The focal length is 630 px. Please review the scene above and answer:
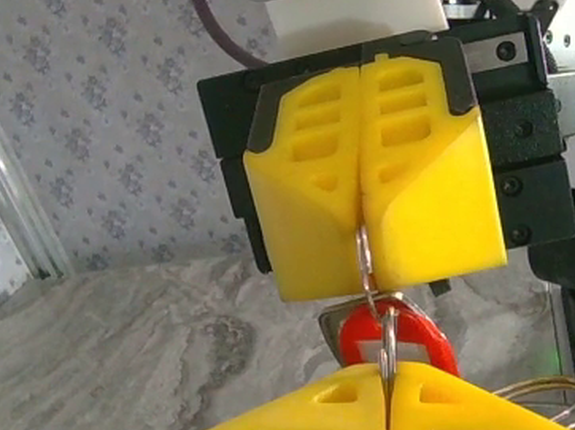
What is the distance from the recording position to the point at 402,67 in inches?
5.71

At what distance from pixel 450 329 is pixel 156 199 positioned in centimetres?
50.7

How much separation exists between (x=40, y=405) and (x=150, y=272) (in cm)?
23.0

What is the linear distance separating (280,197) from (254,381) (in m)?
0.49

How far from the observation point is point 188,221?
92.5cm

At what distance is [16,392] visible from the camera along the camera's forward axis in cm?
69.5

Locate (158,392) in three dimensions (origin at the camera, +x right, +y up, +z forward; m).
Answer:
(-0.118, -0.165, 0.617)

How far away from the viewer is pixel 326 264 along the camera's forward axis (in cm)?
11.4

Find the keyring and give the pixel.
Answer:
(364, 257)

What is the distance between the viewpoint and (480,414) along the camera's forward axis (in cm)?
7.3

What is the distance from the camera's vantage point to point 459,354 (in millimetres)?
525

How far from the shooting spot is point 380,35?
0.580 feet

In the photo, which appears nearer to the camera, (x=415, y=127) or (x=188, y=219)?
(x=415, y=127)

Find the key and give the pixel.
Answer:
(405, 338)

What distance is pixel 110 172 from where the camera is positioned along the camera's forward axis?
922 mm

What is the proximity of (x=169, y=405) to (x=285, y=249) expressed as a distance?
50.9 cm

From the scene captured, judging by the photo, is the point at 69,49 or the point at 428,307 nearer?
the point at 428,307

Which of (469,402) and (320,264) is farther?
(320,264)

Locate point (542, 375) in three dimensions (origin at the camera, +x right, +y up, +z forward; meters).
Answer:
(0.199, -0.126, 0.474)
